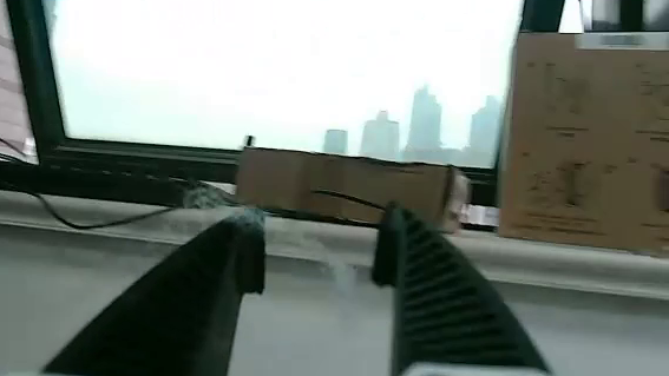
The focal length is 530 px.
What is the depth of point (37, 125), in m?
0.892
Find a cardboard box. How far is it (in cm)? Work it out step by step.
Location: (276, 178)
Endpoints: (350, 219), (356, 158)
Size in the image = √((356 - 350)² + (219 - 158)²) = 61 px
Real size ≈ 5.0 cm
Distance = focal length × real size / size in the image = 530 × 5.0 / 61 = 43.4 cm
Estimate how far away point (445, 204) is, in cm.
40.8
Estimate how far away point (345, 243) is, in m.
0.418
